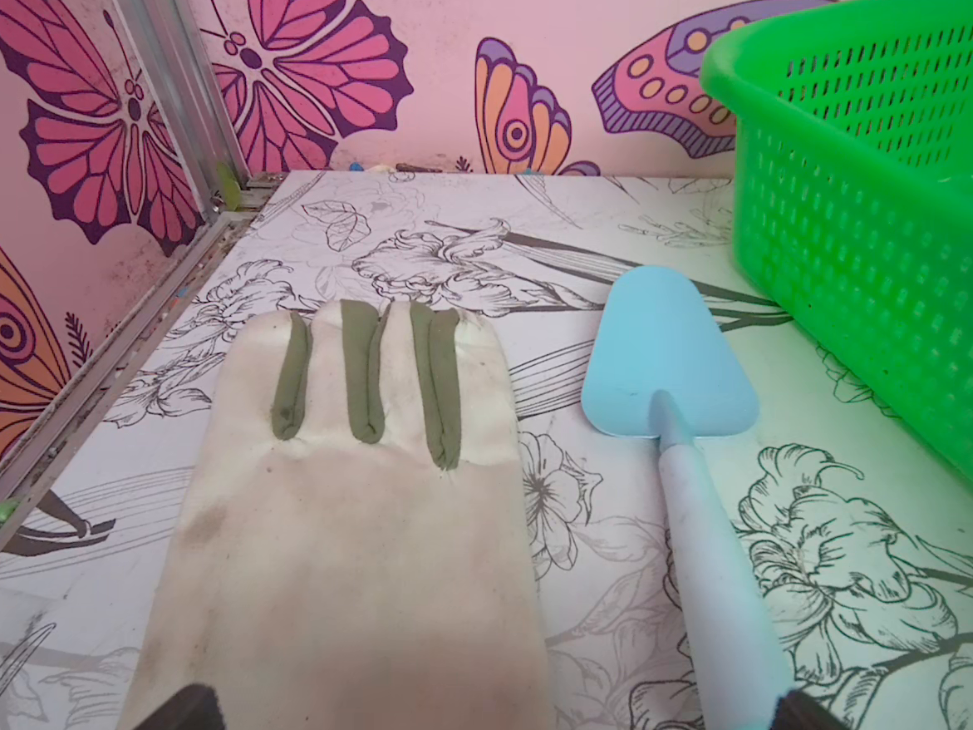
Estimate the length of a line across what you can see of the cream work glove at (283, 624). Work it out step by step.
True size ≈ 12.8 cm
Opposite edges: (145, 639), (534, 597)
Size in pixels = sqrt((534 - 145)^2 + (639 - 597)^2) = 391 px
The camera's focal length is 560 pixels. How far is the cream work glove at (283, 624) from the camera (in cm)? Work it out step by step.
Depth = focal length * true size / size in pixels = 560 * 12.8 / 391 = 18.3 cm
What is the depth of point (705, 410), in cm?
23.8
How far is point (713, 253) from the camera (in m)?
0.321
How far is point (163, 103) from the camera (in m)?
0.400
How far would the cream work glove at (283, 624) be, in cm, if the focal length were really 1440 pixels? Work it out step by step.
Depth = focal length * true size / size in pixels = 1440 * 12.8 / 391 = 47.1 cm
